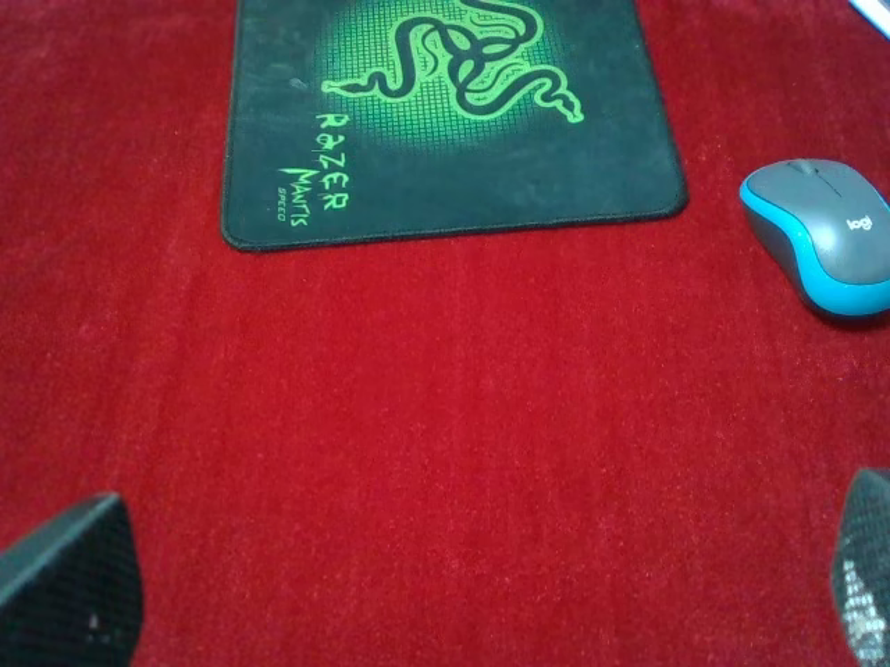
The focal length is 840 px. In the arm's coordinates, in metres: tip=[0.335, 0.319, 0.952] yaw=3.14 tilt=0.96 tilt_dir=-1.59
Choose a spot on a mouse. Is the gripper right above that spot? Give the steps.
Mouse: at (828, 236)
Going straight down, the gripper lands: below the picture
Error right in the picture ≈ 0.170 m
Error up in the picture ≈ 0.199 m
Picture right, in the arm's axes = (cos(yaw), sin(yaw)) = (cos(3.14), sin(3.14)) = (-1.000, 0.002)
Picture up, in the arm's axes = (-sin(yaw), cos(yaw)) = (-0.002, -1.000)
Move = error right · picture right + error up · picture up = 0.170 · (-1.000, 0.002) + 0.199 · (-0.002, -1.000) = (-0.170, -0.199) m
New position = tip + move = (0.335, 0.319) + (-0.170, -0.199) = (0.165, 0.120) m
Length of the move = √((-0.170)² + (-0.199)²) = 0.262 m
Lined up (within 0.02 m)? 0.262 ≥ 0.02, so no
